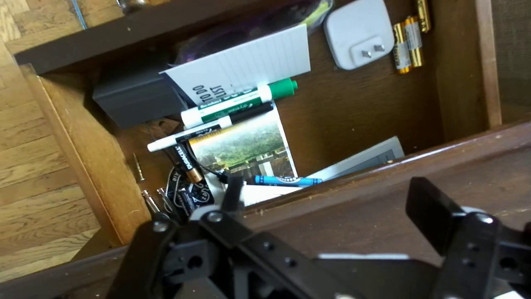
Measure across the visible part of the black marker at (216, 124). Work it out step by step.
True size ≈ 13.5 cm
Endpoints: (148, 149), (272, 105)
Apparent size = √((272 - 148)² + (149 - 105)²) = 132 px
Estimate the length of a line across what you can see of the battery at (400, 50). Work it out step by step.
True size ≈ 4.9 cm
Endpoints: (396, 24), (404, 73)
Apparent size = √((404 - 396)² + (73 - 24)²) = 50 px
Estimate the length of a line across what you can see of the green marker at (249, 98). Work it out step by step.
True size ≈ 12.0 cm
Endpoints: (182, 120), (296, 83)
Apparent size = √((296 - 182)² + (120 - 83)²) = 120 px
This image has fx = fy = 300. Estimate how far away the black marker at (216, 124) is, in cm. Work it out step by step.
Distance from the camera = focal length × true size / apparent size = 300 × 13.5 / 132 = 30.7 cm
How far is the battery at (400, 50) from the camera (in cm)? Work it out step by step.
Distance from the camera = focal length × true size / apparent size = 300 × 4.9 / 50 = 29.4 cm
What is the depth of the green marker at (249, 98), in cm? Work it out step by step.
Distance from the camera = focal length × true size / apparent size = 300 × 12.0 / 120 = 30.0 cm
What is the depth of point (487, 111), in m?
0.264
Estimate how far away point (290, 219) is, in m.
0.224
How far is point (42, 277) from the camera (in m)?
0.223
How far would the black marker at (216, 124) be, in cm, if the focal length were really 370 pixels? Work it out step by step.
Distance from the camera = focal length × true size / apparent size = 370 × 13.5 / 132 = 37.8 cm
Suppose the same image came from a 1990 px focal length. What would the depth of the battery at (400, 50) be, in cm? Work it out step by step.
Distance from the camera = focal length × true size / apparent size = 1990 × 4.9 / 50 = 195.0 cm
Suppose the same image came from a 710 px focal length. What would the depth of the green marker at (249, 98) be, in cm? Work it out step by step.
Distance from the camera = focal length × true size / apparent size = 710 × 12.0 / 120 = 71.0 cm
